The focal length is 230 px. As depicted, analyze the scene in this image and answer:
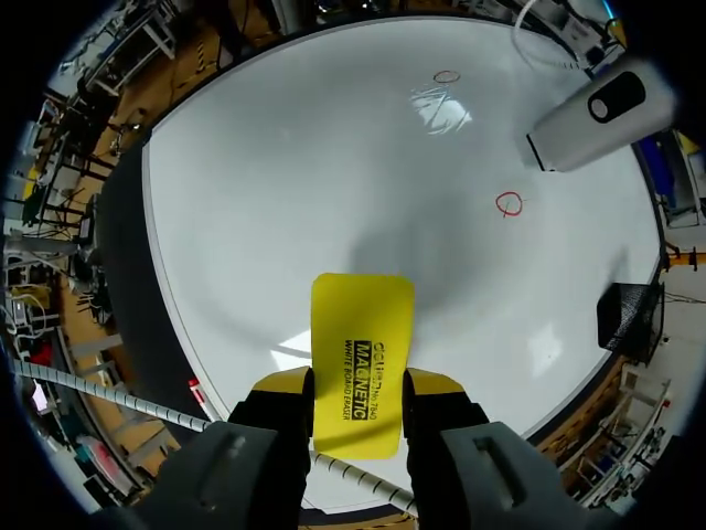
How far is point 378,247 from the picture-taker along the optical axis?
0.180 meters

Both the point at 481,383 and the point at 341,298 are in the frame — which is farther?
the point at 481,383

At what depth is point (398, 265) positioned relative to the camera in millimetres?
179

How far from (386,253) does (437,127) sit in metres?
0.131

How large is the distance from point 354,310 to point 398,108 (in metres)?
0.191

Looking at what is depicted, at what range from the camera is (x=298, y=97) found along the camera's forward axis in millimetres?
182

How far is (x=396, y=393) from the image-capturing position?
0.102m

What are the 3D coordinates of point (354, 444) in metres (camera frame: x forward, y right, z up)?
(0.104, -0.002, -0.098)

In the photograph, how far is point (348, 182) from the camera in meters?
0.180

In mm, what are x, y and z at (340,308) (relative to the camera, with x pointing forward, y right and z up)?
(105, -8, -18)

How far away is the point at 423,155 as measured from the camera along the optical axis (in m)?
0.179

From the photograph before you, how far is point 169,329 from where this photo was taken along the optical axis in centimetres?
18.4

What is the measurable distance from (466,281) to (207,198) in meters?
0.247

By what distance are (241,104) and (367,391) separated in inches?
11.37

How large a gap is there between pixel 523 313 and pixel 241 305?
25.7 centimetres

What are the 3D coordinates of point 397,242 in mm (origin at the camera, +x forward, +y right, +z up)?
(179, 30, 22)

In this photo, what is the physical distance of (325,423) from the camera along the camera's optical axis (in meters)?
0.102

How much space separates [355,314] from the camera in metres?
0.105

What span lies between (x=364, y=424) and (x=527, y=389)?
0.653 feet

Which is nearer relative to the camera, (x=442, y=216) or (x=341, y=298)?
(x=341, y=298)

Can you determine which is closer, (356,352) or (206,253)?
(356,352)
